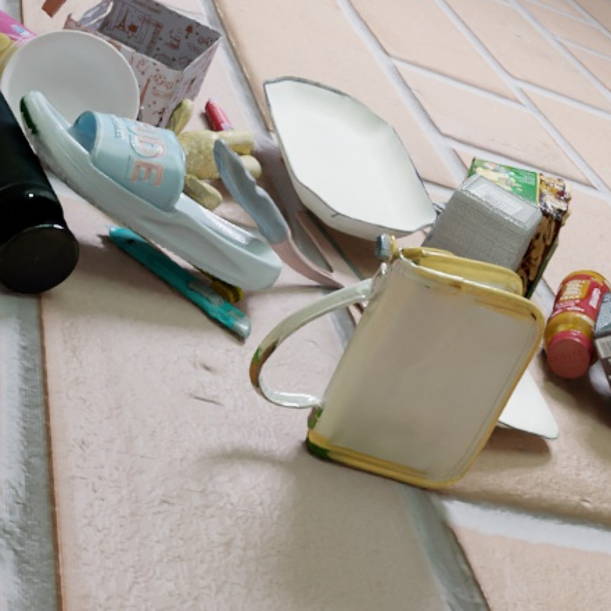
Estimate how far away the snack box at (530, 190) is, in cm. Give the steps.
Edges: (472, 158), (537, 285)
True span ≈ 14.4 cm
Apparent span = √((537 - 472)² + (285 - 158)²) = 143 px
Focal length ≈ 1270 px
Depth = focal length × true span / apparent span = 1270 × 14.4 / 143 = 127.9 cm
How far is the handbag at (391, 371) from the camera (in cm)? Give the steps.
Edges: (449, 252), (333, 461)
True span ≈ 16.5 cm
Apparent span = √((449 - 333)² + (461 - 252)²) = 239 px
Depth = focal length × true span / apparent span = 1270 × 16.5 / 239 = 87.7 cm
